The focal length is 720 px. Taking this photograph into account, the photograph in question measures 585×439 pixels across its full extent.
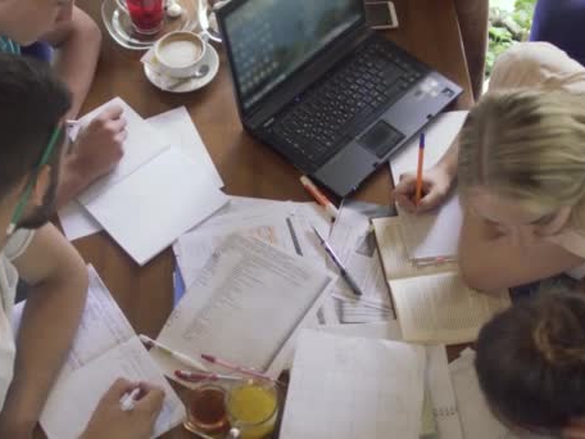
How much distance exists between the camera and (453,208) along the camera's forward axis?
1.26 metres

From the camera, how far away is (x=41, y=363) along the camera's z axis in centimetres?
108

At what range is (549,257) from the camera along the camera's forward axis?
1162 millimetres

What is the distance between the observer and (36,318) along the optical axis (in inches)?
44.5

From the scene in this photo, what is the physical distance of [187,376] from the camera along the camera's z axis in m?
1.07

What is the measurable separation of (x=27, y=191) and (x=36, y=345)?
27cm

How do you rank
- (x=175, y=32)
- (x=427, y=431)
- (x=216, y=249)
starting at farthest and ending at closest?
(x=175, y=32), (x=216, y=249), (x=427, y=431)

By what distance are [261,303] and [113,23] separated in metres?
0.72

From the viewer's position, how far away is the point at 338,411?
103 centimetres

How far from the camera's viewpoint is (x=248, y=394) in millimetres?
1035

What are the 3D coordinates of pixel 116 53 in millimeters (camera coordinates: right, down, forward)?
(-356, -335, 1456)

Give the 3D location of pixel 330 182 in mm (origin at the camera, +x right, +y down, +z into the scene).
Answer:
(66, -64, 1261)

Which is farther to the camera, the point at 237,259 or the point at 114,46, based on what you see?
the point at 114,46

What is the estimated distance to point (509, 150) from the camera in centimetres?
103

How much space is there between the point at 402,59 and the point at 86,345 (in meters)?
0.79

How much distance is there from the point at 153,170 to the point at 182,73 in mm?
211

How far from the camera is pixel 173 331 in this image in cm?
112

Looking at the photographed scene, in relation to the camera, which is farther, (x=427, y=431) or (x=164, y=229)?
(x=164, y=229)

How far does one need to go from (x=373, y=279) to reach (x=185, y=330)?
31 centimetres

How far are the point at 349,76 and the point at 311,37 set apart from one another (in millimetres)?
108

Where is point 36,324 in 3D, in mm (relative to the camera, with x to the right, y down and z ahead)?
(-399, 163, 1125)

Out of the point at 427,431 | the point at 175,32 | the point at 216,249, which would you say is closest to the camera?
the point at 427,431

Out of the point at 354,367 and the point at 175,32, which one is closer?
the point at 354,367
